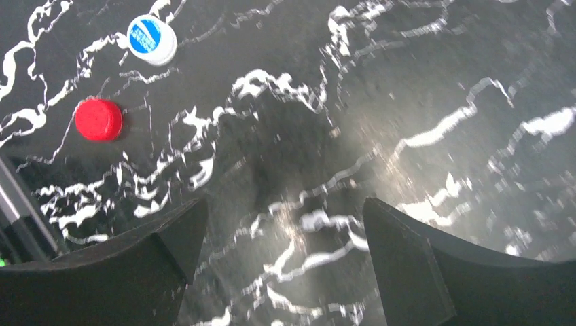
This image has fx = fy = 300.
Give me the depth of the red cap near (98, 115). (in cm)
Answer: Around 21 cm.
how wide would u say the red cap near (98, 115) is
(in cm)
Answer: It measures about 3 cm.
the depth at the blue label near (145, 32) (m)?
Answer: It's roughly 0.20 m from the lens.
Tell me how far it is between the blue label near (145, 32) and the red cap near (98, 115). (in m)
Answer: That's roughly 0.07 m.
